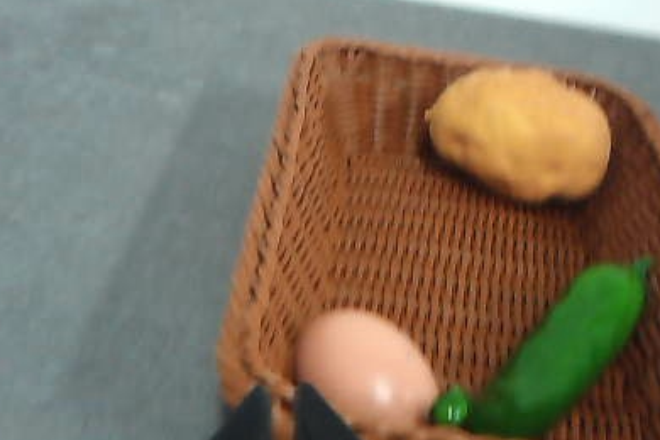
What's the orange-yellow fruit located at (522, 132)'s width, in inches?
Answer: Approximately 3.7 inches.
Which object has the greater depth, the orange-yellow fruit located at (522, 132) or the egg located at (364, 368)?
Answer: The orange-yellow fruit.
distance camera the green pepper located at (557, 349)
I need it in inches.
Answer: Approximately 11.3 inches.
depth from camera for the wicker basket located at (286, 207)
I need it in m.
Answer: Approximately 0.306 metres.
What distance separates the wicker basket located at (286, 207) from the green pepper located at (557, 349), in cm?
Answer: Approximately 11.6 centimetres.
